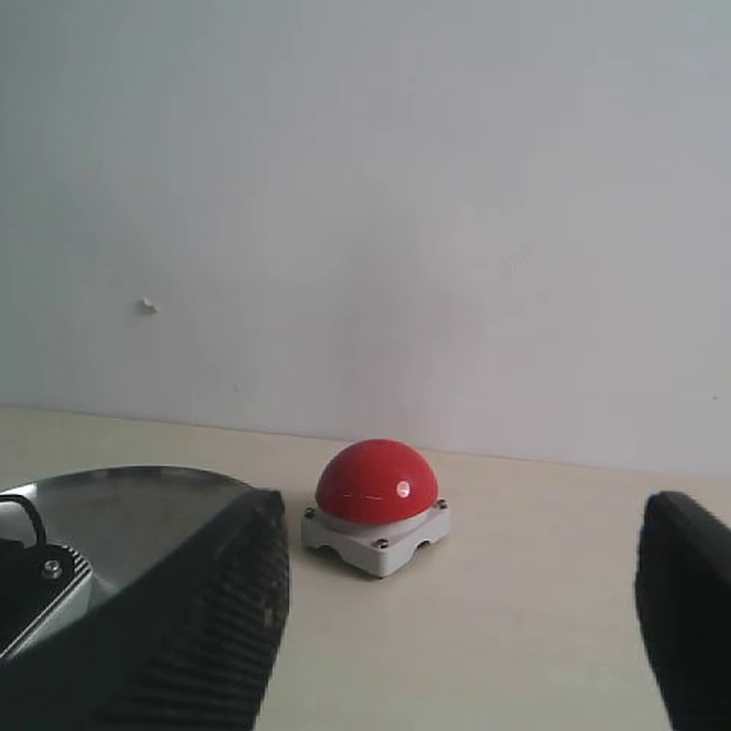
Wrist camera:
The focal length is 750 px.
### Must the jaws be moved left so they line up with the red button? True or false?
true

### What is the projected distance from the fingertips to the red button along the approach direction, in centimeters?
35.7 cm

